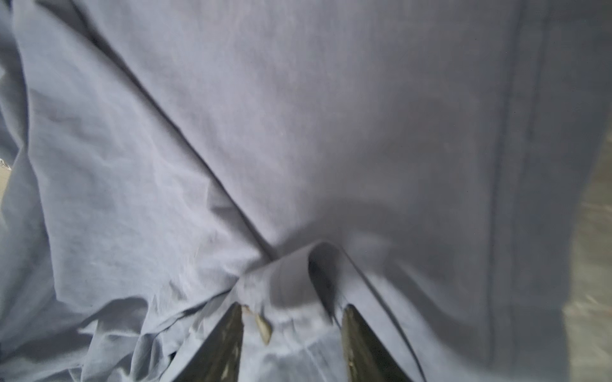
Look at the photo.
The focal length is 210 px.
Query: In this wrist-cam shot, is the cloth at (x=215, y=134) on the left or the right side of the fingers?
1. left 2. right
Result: 1.
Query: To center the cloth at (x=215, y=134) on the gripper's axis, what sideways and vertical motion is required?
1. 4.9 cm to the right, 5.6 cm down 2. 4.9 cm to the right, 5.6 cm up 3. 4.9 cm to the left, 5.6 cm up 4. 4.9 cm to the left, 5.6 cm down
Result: 3.
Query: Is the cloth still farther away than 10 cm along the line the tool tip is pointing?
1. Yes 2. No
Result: 2.
